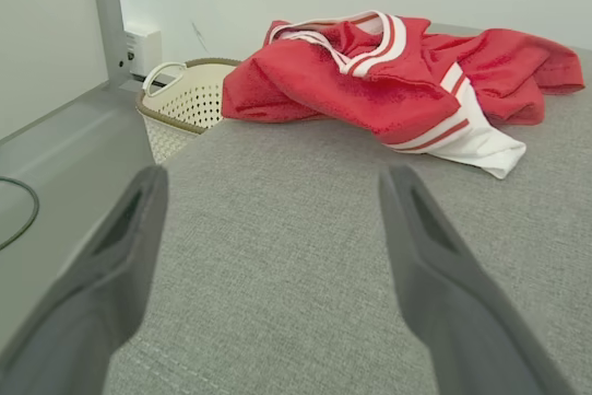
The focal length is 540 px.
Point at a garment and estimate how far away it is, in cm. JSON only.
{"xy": [407, 78], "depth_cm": 30.1}
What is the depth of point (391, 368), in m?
0.222
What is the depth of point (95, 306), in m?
0.075
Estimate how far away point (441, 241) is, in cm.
8.4
